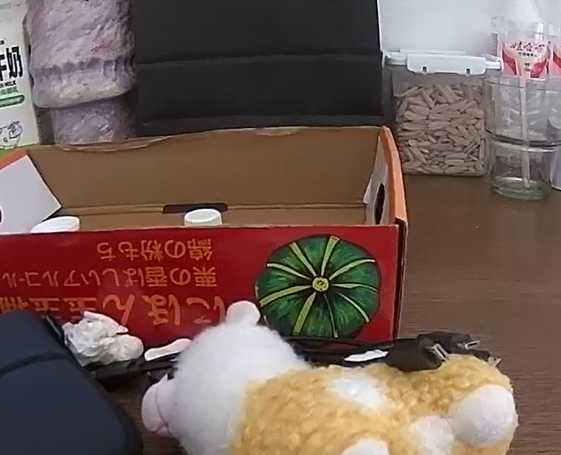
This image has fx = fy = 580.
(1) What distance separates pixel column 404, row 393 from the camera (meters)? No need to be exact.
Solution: 0.17 meters
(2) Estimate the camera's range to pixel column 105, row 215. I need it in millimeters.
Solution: 500 millimeters
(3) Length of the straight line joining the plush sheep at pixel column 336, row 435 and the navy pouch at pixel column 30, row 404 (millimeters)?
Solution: 130 millimeters
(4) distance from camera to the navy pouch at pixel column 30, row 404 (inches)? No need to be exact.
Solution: 8 inches
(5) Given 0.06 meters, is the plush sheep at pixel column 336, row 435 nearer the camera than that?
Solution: no
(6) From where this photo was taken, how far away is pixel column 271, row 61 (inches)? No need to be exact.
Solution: 22 inches
